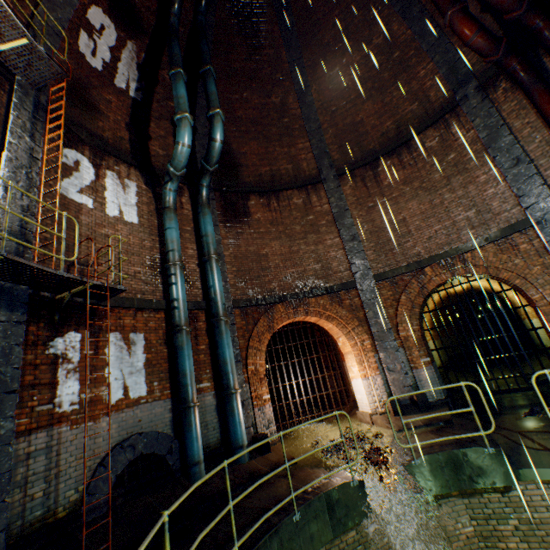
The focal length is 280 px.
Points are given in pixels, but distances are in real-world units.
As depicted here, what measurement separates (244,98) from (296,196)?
5.07m

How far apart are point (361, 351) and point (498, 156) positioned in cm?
765

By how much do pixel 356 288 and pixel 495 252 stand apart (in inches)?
175

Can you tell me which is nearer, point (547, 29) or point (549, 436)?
point (549, 436)

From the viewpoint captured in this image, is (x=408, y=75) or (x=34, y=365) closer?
(x=34, y=365)

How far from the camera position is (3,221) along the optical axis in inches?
204

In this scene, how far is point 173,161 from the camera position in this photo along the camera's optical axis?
8.51 m

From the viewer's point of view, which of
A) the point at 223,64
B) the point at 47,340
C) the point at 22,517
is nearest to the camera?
the point at 22,517

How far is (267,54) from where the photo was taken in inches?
477

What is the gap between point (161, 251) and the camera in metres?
8.81

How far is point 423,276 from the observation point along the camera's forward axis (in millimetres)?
9734

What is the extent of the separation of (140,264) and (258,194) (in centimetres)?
595

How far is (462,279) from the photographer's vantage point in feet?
43.4

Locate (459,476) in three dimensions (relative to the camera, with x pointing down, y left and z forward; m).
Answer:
(4.10, -3.75, 5.60)

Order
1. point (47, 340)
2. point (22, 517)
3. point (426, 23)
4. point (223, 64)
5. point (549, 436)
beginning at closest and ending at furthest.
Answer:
point (22, 517), point (47, 340), point (549, 436), point (426, 23), point (223, 64)

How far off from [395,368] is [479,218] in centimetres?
568

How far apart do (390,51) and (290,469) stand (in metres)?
15.1

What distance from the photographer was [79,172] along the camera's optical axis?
7.50 metres

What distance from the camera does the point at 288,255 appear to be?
1109 cm

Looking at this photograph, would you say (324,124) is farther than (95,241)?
Yes

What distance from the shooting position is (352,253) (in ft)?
35.3

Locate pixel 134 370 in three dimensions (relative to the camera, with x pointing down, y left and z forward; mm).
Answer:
(2400, 3519, 6887)

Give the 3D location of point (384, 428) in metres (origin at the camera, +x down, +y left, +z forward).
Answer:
(4.66, -3.33, 8.36)
